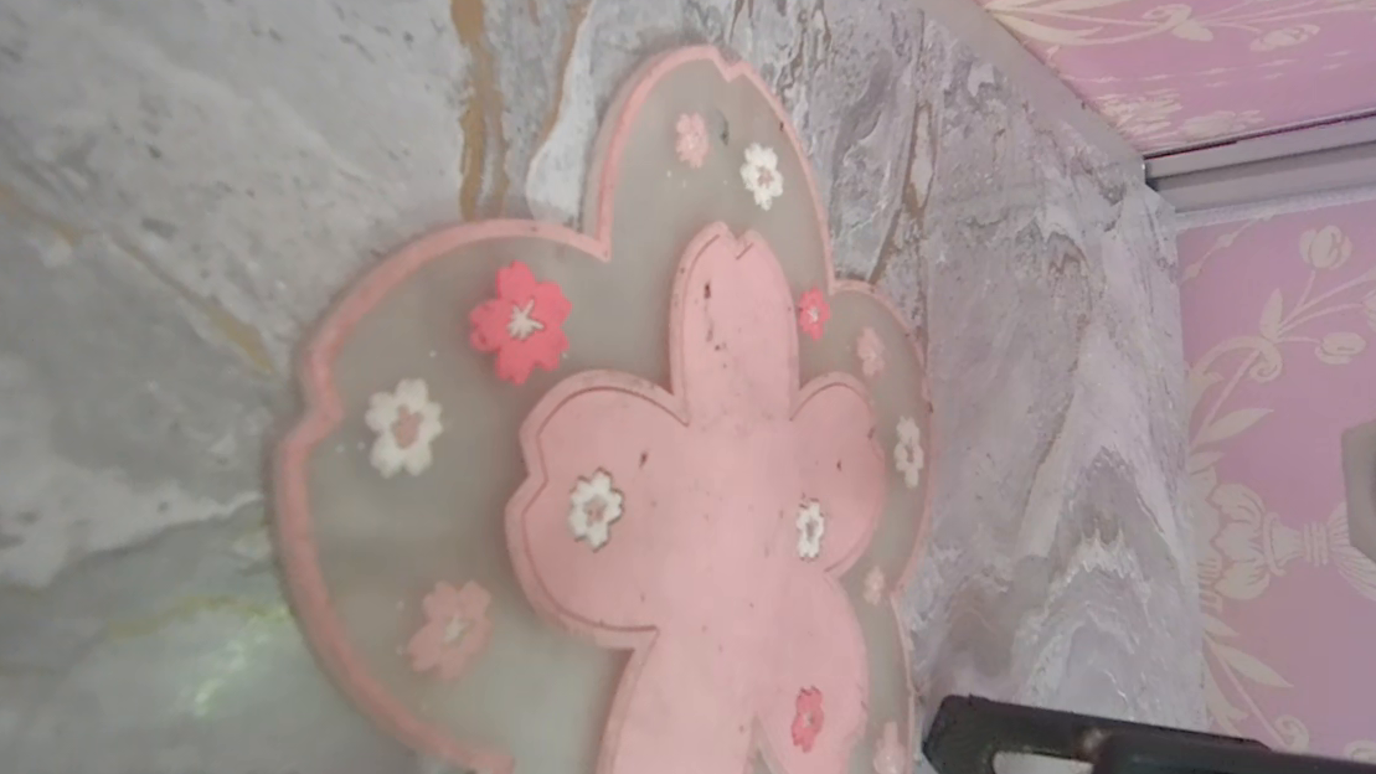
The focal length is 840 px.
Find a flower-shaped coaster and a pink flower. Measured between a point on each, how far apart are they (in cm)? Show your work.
Flower-shaped coaster: at (603, 494), depth ≈ 12.2 cm
Pink flower: at (520, 323), depth ≈ 11.3 cm
Difference in the image plane ≈ 2.5 cm
Depth difference = 12.2 - 11.3 = 0.9 cm
Total distance = √(difference in the image plane² + depth difference²) = √(2.5² + 0.9²) = 2.7 cm
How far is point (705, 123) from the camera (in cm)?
14.6
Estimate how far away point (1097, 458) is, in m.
0.32
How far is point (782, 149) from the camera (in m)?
0.16
